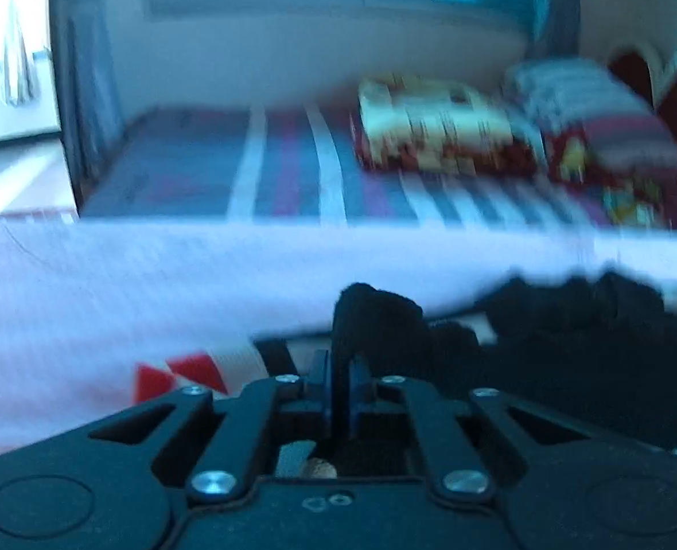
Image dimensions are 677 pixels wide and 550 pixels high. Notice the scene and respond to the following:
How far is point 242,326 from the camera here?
8.35 inches

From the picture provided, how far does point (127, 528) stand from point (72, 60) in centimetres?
157.7

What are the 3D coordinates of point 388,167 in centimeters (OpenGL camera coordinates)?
(12.4, 26.7, -103.0)

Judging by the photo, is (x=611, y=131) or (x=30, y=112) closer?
(x=611, y=131)

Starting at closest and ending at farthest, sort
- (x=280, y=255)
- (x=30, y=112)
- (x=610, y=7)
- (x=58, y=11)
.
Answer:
1. (x=280, y=255)
2. (x=58, y=11)
3. (x=610, y=7)
4. (x=30, y=112)

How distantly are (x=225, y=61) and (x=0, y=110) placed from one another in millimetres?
2493

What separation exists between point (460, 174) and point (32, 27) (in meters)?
3.31

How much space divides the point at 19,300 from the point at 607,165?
4.500 ft

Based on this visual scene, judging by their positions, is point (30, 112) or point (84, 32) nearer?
point (84, 32)

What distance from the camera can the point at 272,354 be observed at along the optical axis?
0.617 ft

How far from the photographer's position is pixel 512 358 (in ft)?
0.54

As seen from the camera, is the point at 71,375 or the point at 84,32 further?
the point at 84,32

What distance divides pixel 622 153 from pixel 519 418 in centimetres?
133.8

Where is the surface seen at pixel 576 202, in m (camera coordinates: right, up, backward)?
(0.644, 0.192, -1.007)

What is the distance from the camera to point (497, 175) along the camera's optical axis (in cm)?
105.1

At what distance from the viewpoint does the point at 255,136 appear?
1215 millimetres

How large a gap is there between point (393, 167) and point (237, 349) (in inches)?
35.99

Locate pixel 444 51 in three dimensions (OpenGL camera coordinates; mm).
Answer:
(422, 884, -1476)

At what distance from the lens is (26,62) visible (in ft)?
7.51

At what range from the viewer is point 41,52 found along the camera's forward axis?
229.8 centimetres

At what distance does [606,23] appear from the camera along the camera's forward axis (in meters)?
1.36

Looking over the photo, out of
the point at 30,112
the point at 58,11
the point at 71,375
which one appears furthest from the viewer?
the point at 30,112

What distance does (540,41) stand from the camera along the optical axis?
4.725 feet
